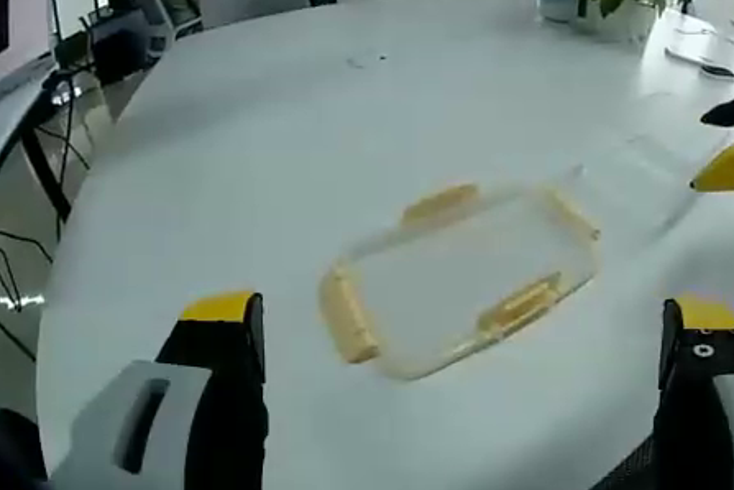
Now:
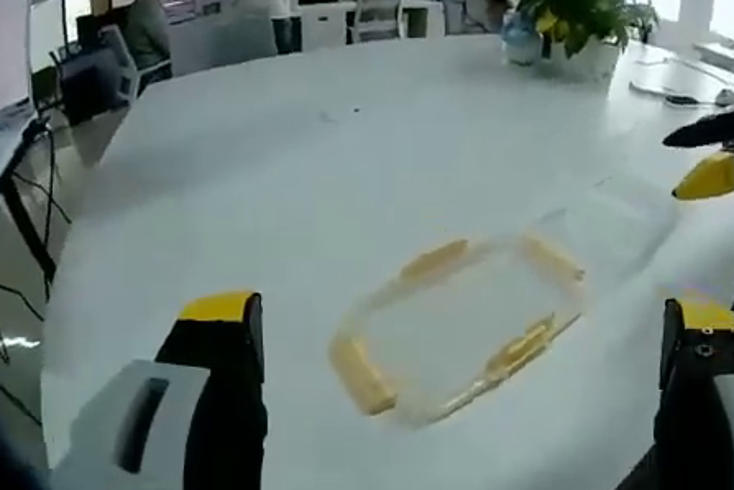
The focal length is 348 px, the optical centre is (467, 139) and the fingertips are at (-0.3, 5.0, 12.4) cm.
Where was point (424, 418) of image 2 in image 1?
[409, 373]
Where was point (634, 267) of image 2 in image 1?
[654, 233]
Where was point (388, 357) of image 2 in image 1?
[377, 304]
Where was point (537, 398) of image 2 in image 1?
[533, 365]
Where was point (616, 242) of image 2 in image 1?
[638, 204]
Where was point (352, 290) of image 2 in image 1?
[350, 231]
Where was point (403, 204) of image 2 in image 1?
[416, 149]
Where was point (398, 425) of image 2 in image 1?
[380, 377]
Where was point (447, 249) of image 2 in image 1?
[454, 193]
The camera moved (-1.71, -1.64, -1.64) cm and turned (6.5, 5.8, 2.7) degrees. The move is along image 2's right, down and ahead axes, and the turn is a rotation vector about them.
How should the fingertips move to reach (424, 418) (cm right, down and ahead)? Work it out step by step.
Match in image 1: (409, 373)
Lens distortion: large, but it has little effect on this depth
Corrected for the turn = (409, 373) rotated by (-6.5, -5.8, -2.7) degrees = (378, 445)
Disparity in x = 378 - 424 = -46 px
Pixels from centre = 378 - 467 = -89 px
Depth = (focal length * move right - pixels from centre * move ahead) / disparity = (348 * (-1.71) - (-89) * (-1.64)) / (-46) = (-595.08 - 145.96) / (-46) = -741.04 / (-46) = 16.1 cm
Right of the camera ≈ -2.6 cm
Down from the camera ≈ 17.1 cm
Offset = (right, down, depth) - fingertips = (-2.6, 17.1, 16.1) - (-0.3, 5.0, 12.4) = (-2.3, 12.1, 3.7) cm
Is that point where the fingertips would close? no
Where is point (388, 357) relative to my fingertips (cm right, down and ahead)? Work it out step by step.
Match in image 1: (377, 304)
Lens distortion: too large to triangulate
Depth ≈ 19.6 cm
Right of the camera ≈ -5.3 cm
Down from the camera ≈ 14.6 cm
Offset = (right, down, depth) - fingertips = (-5.3, 14.6, 19.6) - (-0.3, 5.0, 12.4) = (-5.0, 9.6, 7.2) cm
Is that point where the fingertips would close? no
